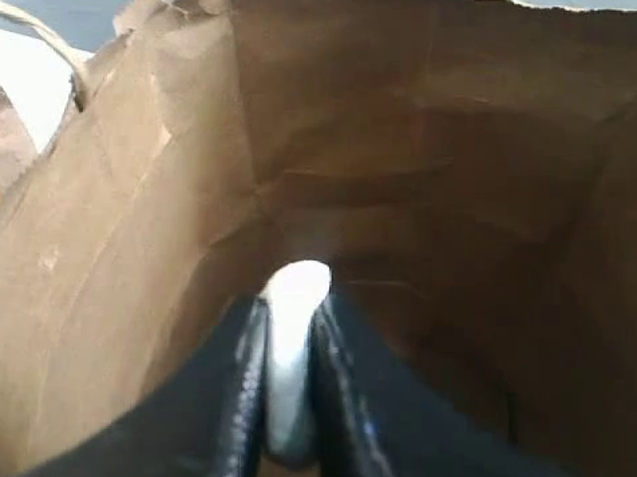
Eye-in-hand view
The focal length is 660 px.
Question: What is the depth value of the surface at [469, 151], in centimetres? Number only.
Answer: 25.3

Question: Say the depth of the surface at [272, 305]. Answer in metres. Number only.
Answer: 0.113

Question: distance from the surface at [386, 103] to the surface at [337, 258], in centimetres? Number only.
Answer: 9.5

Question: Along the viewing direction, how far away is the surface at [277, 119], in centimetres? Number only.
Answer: 27.1

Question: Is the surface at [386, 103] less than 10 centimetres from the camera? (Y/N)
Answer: N

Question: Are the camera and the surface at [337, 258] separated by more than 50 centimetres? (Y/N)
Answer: N

